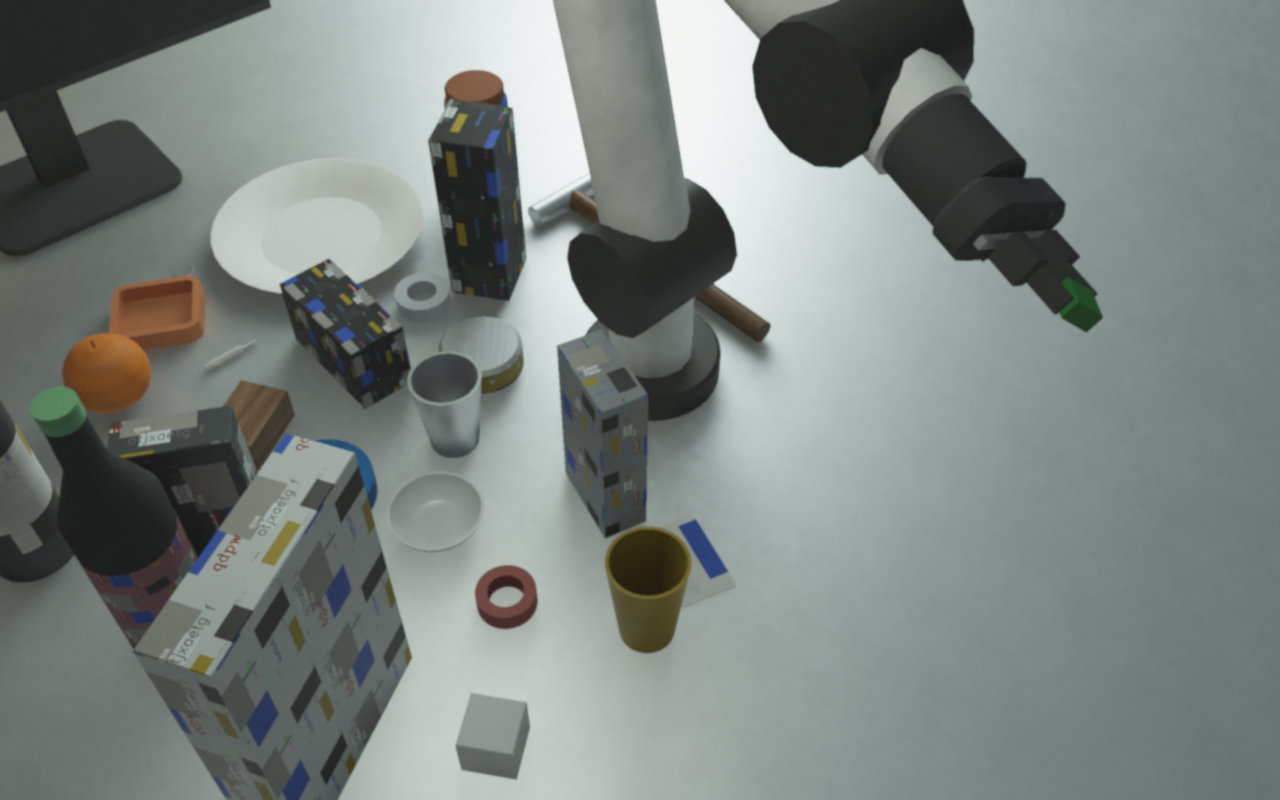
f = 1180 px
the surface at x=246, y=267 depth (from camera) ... 130 cm
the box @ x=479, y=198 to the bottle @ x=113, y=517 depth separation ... 34 cm
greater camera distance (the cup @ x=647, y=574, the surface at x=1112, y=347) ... The surface at x=1112, y=347
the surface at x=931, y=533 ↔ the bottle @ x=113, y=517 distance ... 69 cm
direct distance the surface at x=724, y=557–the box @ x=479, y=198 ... 44 cm
